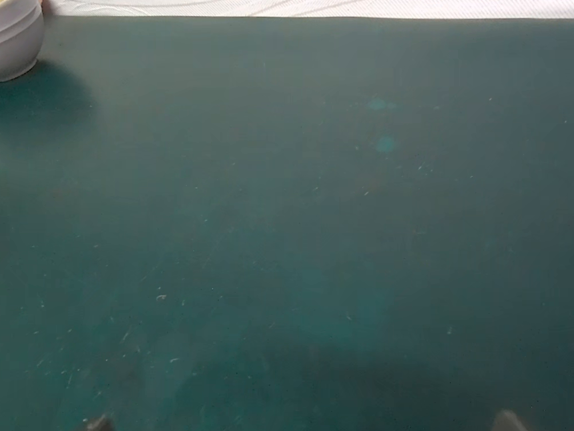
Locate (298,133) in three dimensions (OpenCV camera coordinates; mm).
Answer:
(9, -60, 302)

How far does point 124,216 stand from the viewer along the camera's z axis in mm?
263

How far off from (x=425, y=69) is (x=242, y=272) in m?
0.24

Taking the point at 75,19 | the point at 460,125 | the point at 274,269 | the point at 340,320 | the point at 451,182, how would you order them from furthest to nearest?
the point at 75,19
the point at 460,125
the point at 451,182
the point at 274,269
the point at 340,320

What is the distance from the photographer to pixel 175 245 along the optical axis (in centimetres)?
24.3

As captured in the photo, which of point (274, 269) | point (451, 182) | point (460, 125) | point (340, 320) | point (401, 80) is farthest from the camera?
point (401, 80)

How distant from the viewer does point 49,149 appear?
12.74 inches

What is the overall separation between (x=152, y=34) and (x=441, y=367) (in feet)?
1.44

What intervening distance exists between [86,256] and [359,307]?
0.569 feet

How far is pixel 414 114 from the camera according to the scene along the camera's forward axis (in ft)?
0.99

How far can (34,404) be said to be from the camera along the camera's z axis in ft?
0.61

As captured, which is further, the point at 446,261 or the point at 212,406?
the point at 446,261

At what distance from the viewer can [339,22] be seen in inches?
16.27

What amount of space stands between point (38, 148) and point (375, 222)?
0.28 metres

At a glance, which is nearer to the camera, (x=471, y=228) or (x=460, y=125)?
(x=471, y=228)

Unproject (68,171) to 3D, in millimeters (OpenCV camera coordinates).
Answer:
(-171, -32, 303)

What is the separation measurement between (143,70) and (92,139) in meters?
0.10

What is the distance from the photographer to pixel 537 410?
16.2 centimetres

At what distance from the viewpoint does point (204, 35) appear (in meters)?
0.43

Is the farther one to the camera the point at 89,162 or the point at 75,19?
the point at 75,19

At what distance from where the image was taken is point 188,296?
0.713 ft

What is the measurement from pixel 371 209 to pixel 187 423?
0.15m

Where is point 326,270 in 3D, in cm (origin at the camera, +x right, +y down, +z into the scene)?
(2.3, 2.9, 21.9)
